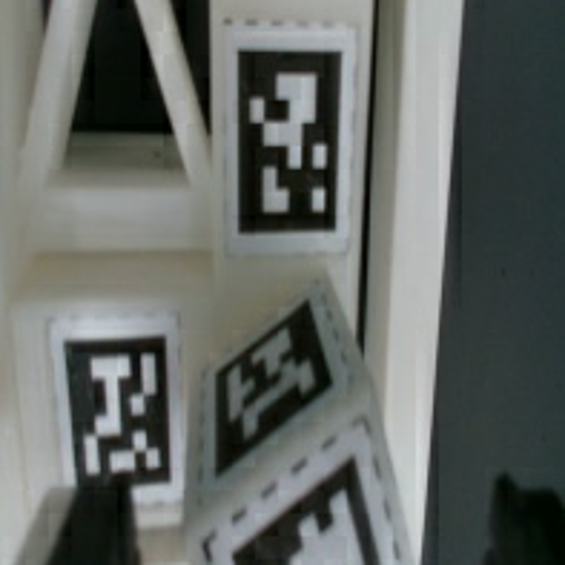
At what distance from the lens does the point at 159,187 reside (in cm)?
9.4

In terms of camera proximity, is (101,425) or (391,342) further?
(391,342)

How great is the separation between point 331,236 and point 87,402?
0.055 metres

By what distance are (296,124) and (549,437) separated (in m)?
0.207

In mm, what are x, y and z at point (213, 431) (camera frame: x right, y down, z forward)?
(-12, 14, 77)

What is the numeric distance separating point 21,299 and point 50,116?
0.84 inches

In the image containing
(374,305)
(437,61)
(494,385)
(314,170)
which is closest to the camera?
(314,170)

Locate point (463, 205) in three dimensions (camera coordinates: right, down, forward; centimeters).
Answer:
(8.1, -1.9, 20.2)

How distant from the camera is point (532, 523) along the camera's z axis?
0.247ft

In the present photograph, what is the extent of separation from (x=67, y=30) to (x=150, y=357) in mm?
40

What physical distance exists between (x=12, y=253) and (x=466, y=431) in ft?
0.668

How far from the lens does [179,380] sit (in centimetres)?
9.7

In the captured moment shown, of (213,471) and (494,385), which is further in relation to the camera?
(494,385)

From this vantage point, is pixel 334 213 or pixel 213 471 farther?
pixel 334 213

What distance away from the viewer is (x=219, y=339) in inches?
3.77

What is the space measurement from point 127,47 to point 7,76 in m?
0.087

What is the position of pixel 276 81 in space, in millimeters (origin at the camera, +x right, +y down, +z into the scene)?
(-1, -22, 86)

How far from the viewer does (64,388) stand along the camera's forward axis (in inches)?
3.74

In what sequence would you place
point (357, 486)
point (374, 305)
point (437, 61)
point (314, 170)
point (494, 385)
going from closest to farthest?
point (357, 486) < point (314, 170) < point (437, 61) < point (374, 305) < point (494, 385)

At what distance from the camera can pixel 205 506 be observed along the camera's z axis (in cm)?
6.7

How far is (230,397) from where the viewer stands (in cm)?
8.1

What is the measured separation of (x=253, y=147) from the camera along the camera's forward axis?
0.088 meters

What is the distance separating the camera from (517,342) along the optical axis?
0.721 feet
